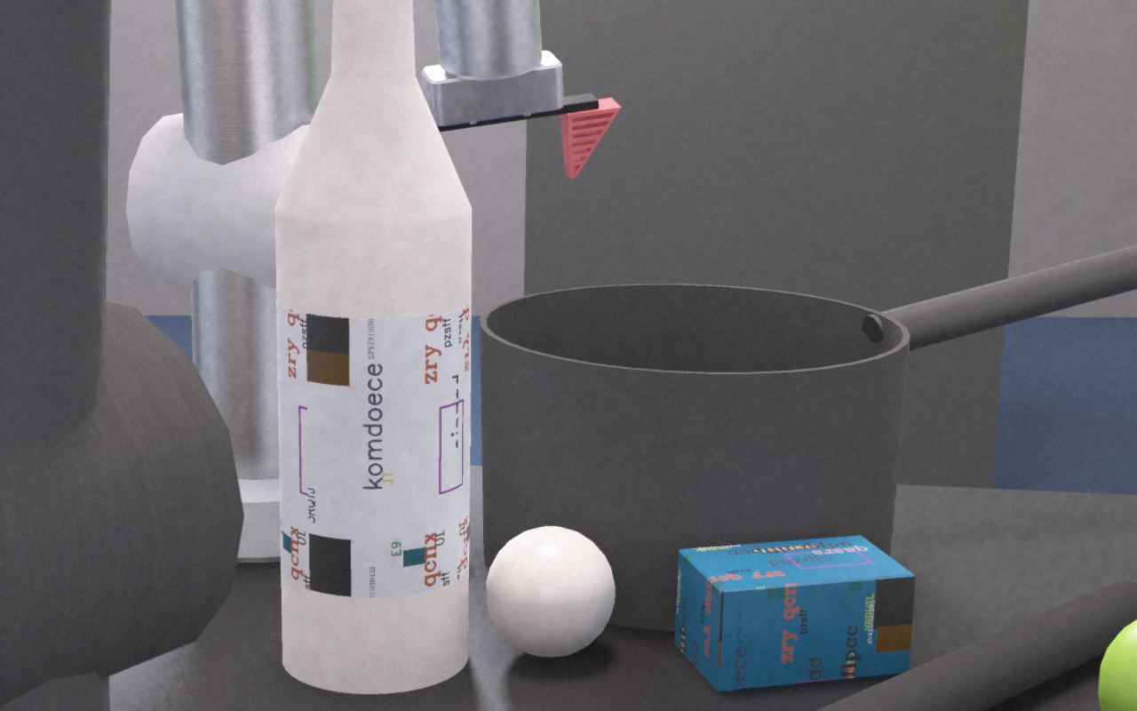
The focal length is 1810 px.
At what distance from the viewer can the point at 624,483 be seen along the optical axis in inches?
30.13

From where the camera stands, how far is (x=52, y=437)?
0.418 meters

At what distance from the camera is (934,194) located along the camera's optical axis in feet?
8.389

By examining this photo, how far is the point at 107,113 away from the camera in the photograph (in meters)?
0.427

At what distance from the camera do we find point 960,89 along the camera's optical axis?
2.521 meters

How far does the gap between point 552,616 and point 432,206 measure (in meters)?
0.171

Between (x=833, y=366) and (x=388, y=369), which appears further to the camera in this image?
(x=833, y=366)

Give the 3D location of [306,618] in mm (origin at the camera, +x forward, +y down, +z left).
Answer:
(708, 103, 103)

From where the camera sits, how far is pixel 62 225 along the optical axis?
40.8 centimetres

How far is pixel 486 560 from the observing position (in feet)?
2.789

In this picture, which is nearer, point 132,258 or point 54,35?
point 54,35

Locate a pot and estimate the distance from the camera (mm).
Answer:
[717, 431], 754 mm

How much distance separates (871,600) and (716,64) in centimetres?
189.1

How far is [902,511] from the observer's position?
37.32 inches

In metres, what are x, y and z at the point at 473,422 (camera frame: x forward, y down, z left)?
(3.451, 0.128, 0.181)

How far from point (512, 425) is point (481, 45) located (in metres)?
0.333

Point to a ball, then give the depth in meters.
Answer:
[550, 592], 0.718 meters

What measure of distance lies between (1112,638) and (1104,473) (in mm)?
2564

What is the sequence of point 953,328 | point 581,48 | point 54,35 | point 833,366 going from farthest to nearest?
point 581,48, point 953,328, point 833,366, point 54,35
